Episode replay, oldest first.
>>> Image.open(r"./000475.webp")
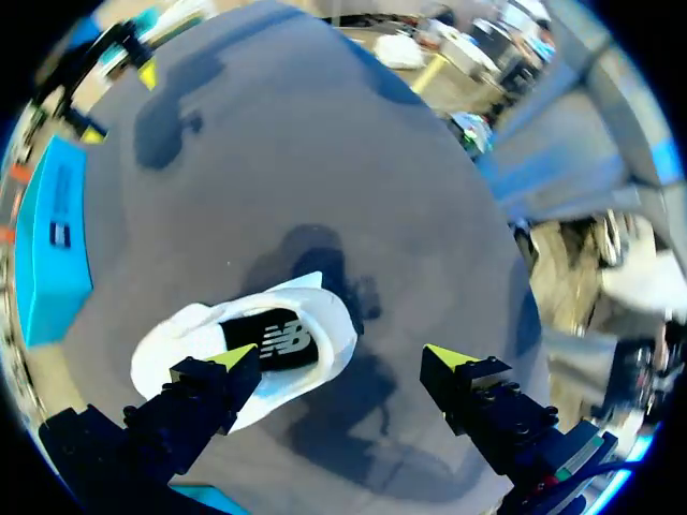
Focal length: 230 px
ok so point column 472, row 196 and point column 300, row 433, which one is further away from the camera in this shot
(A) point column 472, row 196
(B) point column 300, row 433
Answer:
(A) point column 472, row 196
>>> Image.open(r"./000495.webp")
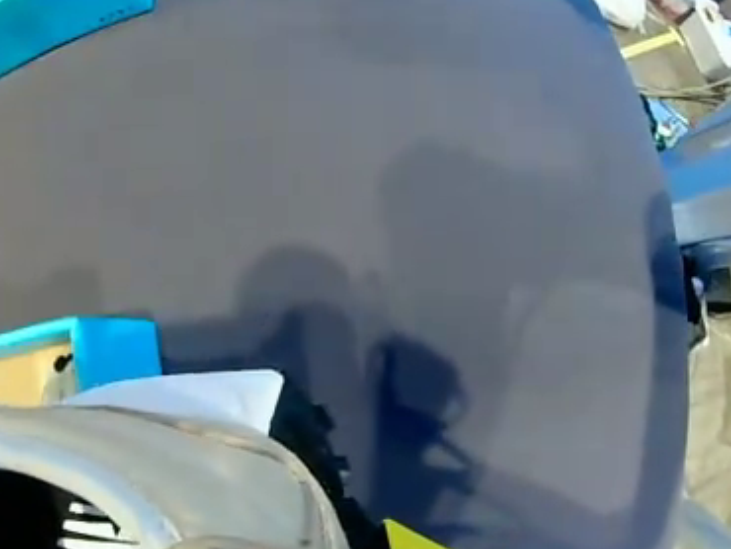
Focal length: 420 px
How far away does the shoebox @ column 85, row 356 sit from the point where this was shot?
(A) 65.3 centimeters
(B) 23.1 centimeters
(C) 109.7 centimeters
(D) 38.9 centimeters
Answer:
(B) 23.1 centimeters
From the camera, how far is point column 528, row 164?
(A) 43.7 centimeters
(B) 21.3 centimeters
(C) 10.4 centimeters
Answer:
(A) 43.7 centimeters
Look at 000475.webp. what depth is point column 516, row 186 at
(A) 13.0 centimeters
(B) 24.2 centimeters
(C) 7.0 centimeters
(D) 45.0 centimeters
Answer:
(D) 45.0 centimeters
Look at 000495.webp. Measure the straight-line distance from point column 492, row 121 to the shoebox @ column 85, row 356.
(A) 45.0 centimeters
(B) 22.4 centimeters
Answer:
(A) 45.0 centimeters
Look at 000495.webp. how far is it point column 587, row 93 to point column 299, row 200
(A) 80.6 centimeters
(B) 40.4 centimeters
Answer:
(B) 40.4 centimeters
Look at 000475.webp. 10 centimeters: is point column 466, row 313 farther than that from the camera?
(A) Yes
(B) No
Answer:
(A) Yes
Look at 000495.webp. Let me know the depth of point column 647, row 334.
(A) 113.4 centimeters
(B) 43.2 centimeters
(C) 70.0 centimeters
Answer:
(B) 43.2 centimeters
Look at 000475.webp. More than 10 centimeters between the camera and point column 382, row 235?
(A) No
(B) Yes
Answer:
(B) Yes
